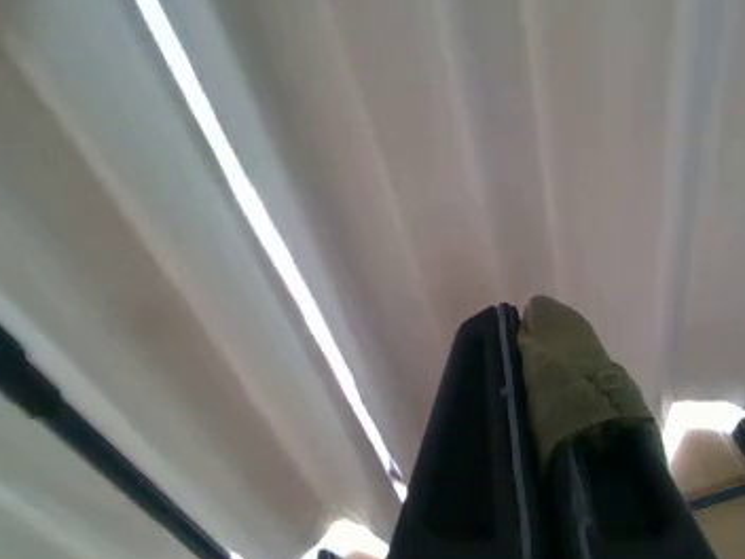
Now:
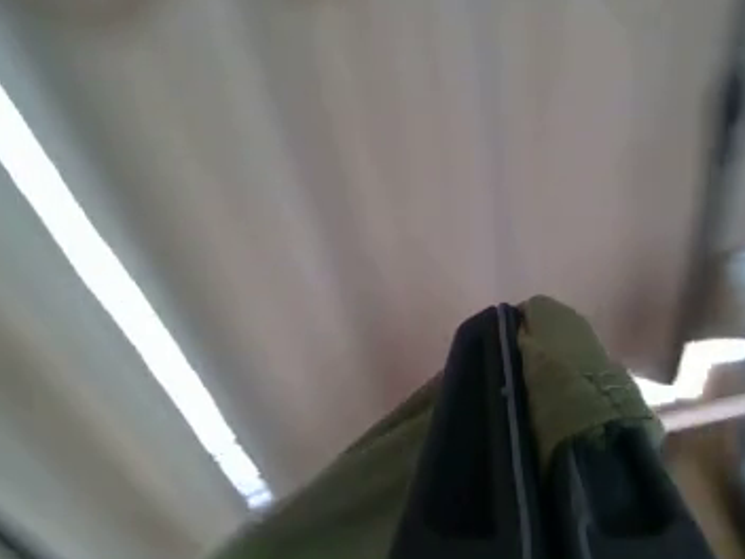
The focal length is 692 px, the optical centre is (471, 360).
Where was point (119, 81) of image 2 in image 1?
[298, 19]
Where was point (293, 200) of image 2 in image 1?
[469, 160]
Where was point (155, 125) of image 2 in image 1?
[330, 71]
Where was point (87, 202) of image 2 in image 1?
[256, 154]
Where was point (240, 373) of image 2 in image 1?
[387, 343]
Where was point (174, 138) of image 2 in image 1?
[348, 86]
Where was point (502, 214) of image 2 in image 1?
[690, 186]
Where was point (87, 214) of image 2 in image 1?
[255, 168]
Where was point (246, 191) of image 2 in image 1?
[418, 148]
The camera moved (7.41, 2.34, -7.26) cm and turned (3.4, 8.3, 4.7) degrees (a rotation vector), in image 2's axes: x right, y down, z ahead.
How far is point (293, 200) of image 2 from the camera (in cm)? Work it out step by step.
In image 1: (469, 160)
Lens distortion: small
Without the rotation = (469, 160) rotated by (-3.4, -8.3, -4.7) degrees = (354, 207)
Disparity in x = 354 - 293 = 61 px
Pixels from centre = 354 - 471 = -117 px
Depth = (focal length · move right - pixels from centre · move ahead) / disparity = (692 · 7.41 - (-117) · (-7.26)) / 61 = (5127.72 - 849.42) / 61 = 4278.3 / 61 = 70.1 cm
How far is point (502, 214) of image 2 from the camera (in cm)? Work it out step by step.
In image 1: (690, 186)
Lens distortion: small
Without the rotation = (690, 186) rotated by (-3.4, -8.3, -4.7) degrees = (569, 221)
Disparity in x = 569 - 502 = 67 px
Pixels from centre = 569 - 471 = 98 px
Depth = (focal length · move right - pixels from centre · move ahead) / disparity = (692 · 7.41 - 98 · (-7.26)) / 67 = (5127.72 - (-711.48)) / 67 = 5839.2 / 67 = 87.2 cm
